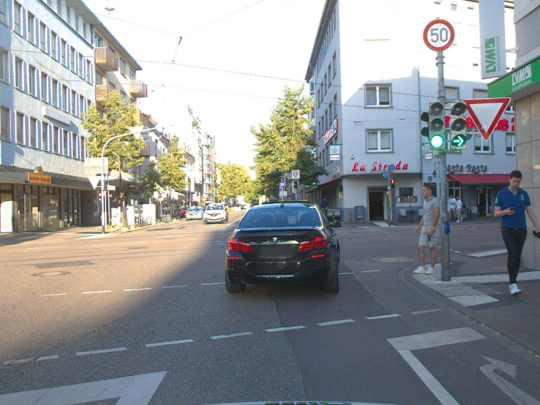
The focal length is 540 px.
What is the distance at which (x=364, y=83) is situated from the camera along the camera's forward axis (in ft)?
128

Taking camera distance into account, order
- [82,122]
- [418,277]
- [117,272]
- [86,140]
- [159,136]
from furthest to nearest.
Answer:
[159,136]
[86,140]
[82,122]
[117,272]
[418,277]

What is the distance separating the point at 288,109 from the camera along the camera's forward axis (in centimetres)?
4163

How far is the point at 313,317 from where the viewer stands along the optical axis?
712cm

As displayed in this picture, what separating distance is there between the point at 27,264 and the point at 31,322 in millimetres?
7629

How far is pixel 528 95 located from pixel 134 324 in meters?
8.54

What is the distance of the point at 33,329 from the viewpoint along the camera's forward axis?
676 centimetres

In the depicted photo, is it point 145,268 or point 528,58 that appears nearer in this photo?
point 528,58

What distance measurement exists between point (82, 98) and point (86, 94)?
846 mm

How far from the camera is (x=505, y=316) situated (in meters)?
6.68

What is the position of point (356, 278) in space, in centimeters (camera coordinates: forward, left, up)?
(1059, -170, -141)

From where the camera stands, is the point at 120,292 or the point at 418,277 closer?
the point at 120,292

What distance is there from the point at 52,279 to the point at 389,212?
108ft

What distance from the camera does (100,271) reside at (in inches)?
478

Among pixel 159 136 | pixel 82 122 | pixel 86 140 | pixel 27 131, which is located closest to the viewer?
pixel 27 131

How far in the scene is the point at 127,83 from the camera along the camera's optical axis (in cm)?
5705

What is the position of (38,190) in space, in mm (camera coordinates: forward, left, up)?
(34545, 14518, 697)

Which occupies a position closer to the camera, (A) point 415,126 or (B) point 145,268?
(B) point 145,268

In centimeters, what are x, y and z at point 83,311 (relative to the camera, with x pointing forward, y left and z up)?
(791, 269, -150)

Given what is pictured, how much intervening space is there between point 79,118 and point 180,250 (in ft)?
91.8

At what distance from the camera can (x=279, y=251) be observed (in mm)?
8053

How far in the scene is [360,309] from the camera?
753 cm

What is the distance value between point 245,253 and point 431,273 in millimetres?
4535
